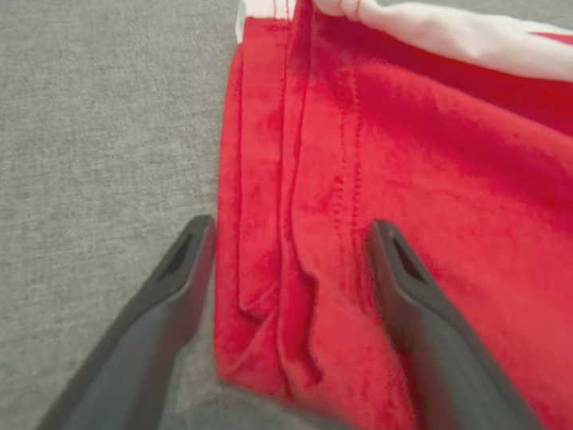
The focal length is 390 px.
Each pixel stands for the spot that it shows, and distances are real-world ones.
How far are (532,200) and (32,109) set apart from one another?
14.8cm

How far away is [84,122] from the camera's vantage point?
0.375 ft

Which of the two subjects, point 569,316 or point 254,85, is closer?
point 569,316

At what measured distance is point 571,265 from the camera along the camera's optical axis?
3.95 inches

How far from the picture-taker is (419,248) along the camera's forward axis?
0.099 m

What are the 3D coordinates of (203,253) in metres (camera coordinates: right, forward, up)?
(-0.019, 0.089, -0.009)

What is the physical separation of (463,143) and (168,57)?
100 mm

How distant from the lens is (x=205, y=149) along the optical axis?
0.114 meters

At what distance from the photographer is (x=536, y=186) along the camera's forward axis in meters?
0.107

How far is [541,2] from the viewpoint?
0.189 meters

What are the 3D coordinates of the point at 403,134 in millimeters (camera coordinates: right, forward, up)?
(34, 115, 24)

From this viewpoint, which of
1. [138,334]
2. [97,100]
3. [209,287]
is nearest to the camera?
[138,334]

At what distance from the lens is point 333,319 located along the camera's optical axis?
0.282ft

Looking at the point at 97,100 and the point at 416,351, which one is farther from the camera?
the point at 97,100

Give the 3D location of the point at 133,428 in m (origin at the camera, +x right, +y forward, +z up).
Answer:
(-0.025, 0.062, -0.035)

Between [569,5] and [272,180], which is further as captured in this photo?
[569,5]

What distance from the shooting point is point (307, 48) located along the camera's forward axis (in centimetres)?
12.4

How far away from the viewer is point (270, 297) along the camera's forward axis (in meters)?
0.090

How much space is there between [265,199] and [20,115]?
79mm

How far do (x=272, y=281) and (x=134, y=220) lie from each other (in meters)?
0.040

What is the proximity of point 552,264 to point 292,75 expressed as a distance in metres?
0.090

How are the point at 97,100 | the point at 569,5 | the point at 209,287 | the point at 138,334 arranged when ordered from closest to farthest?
the point at 138,334 → the point at 209,287 → the point at 97,100 → the point at 569,5

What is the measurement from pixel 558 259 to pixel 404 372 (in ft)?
0.178
